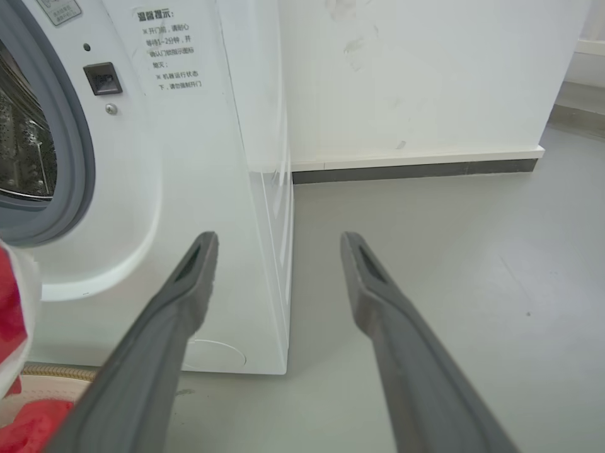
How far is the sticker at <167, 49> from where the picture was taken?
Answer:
7.5 inches
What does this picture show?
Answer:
A white front-loading machine with a round door opening stands on a grey floor beside a white wall, with red fabric at the lower left and my two grey gripper fingers in the foreground.
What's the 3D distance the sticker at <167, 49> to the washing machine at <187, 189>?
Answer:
4.3 inches
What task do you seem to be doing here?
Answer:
I seem to be doing laundry, probably moving red fabric between a basket and the washing machine.
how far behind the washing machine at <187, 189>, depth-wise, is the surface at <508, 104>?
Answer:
21.8 inches
